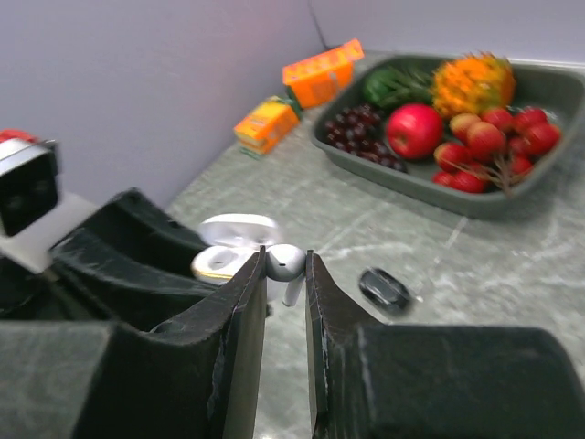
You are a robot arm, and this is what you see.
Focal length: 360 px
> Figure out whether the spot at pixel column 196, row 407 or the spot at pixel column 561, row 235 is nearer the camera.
spot at pixel column 196, row 407
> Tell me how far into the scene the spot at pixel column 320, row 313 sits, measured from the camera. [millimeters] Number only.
86
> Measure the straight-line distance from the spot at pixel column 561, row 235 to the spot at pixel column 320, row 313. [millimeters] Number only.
437
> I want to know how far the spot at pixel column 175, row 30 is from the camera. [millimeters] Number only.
654
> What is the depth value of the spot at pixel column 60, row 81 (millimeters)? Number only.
561
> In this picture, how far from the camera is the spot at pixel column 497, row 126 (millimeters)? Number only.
459
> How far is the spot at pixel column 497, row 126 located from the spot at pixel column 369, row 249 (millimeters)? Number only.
228
